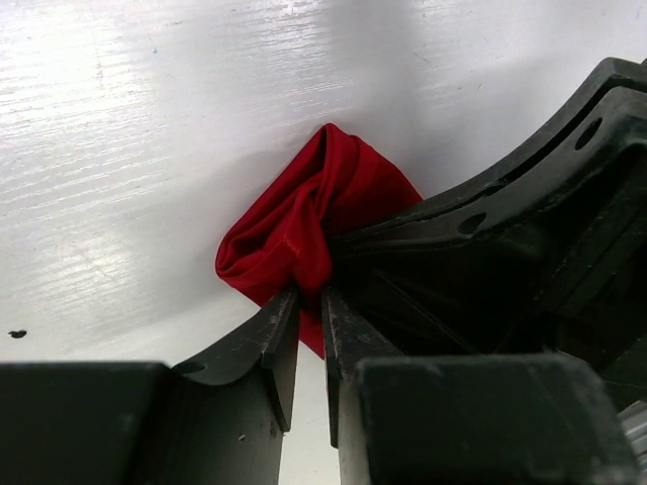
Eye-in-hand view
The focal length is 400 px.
(1) Say the depth of point (67, 133). Use centimeters. Reply in plain English.
Solution: Maybe 12.9 centimeters.
(2) Estimate, in the real 3D scene, the distance from point (529, 307) to point (623, 323). Use centimeters. Reply in plain English.
Solution: Somewhere around 1.9 centimeters.
(3) What is the depth value of point (623, 323)? Use centimeters. Reply in plain English.
Solution: It's roughly 8.8 centimeters from the lens.
(4) What's the camera's distance to point (529, 307)? Use centimeters. Reply in plain English.
Solution: It's roughly 9.9 centimeters from the lens.
